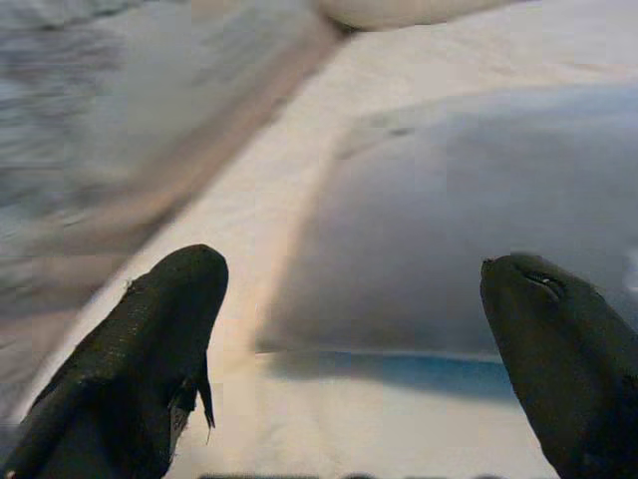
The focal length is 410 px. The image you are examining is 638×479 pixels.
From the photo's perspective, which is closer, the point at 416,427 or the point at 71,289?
the point at 416,427

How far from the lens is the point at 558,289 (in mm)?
76

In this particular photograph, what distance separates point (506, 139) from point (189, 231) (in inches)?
17.00

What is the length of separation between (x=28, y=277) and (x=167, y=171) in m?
0.24

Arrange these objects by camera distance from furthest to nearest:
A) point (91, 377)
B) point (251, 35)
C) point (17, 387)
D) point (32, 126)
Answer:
point (251, 35) → point (32, 126) → point (17, 387) → point (91, 377)

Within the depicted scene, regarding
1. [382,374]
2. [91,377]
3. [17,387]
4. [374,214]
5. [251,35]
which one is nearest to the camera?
[91,377]

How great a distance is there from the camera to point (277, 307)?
0.32 metres

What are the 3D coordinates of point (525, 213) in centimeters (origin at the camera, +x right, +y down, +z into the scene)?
(11.5, -1.4, 22.8)

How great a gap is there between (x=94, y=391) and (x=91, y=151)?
562mm

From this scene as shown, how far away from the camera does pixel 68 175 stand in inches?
19.85

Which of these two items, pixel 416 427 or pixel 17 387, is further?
pixel 17 387

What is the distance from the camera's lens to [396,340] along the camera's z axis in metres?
0.27

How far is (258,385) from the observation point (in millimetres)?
345

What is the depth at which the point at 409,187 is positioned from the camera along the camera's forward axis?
27.2 centimetres

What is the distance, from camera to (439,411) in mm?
285

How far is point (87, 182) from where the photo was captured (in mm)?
522

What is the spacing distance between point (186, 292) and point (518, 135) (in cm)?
24.3

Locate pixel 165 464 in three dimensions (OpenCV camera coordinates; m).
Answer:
(-0.027, 0.039, 0.070)

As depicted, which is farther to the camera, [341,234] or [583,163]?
[341,234]

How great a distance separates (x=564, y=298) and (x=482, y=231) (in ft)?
0.55

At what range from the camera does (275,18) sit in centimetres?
90.7

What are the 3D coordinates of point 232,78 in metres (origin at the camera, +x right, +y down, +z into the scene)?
(-0.170, -0.307, 0.778)

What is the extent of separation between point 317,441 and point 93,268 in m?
0.38
